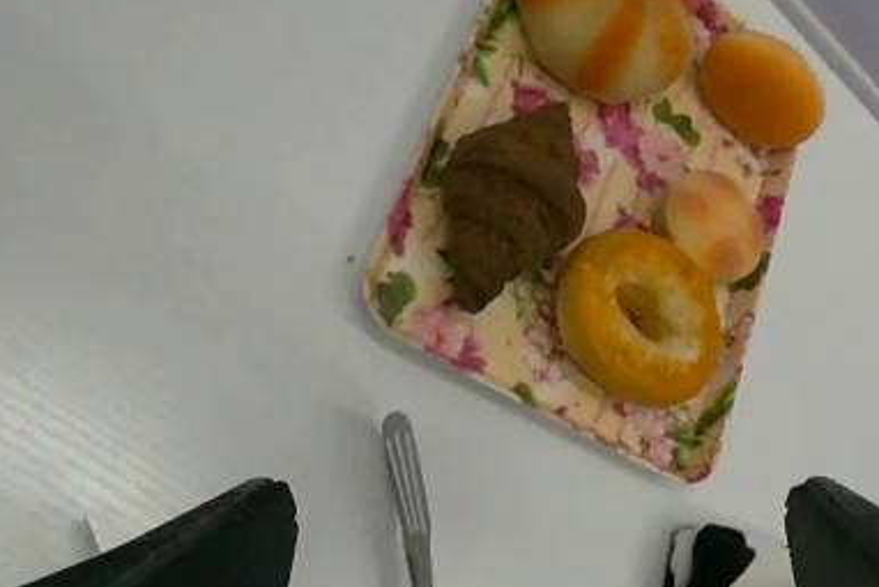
Q1. If this photo were flipped left to right, which half would the pale bun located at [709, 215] appear in, left or right?
A1. left

Q2. If the gripper swept sideways toward the pale bun, which of its sides, left or right, would the gripper reach first, as seen from the camera?
A2. left

